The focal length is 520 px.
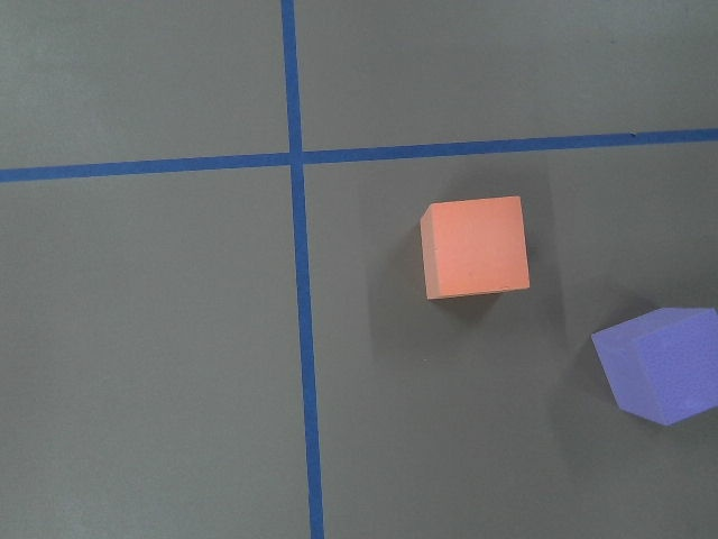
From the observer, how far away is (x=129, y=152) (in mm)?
405

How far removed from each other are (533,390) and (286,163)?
0.845 feet

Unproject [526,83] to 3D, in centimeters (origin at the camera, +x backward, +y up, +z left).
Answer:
(-41.2, 14.9, -13.3)

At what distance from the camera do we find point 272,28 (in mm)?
412

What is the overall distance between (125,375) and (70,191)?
0.15 m

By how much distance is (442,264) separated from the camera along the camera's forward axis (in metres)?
0.34

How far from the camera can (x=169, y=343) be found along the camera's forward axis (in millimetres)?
395

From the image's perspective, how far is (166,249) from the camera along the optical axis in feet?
1.31

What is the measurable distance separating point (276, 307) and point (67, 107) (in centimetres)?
22.7

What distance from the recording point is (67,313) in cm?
39.6

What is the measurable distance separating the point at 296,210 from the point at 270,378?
0.13 m

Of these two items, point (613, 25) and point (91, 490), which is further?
point (613, 25)

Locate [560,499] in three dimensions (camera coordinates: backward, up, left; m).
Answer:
(-0.392, -0.172, -0.152)

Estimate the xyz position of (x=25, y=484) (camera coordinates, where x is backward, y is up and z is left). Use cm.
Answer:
(-38.8, -15.9, 25.0)

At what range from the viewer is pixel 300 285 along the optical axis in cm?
40.0

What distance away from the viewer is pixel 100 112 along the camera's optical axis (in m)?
0.41

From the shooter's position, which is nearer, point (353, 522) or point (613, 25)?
point (353, 522)

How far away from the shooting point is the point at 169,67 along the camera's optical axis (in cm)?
40.9

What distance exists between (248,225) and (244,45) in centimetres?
14.3

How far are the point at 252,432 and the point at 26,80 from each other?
32.7cm
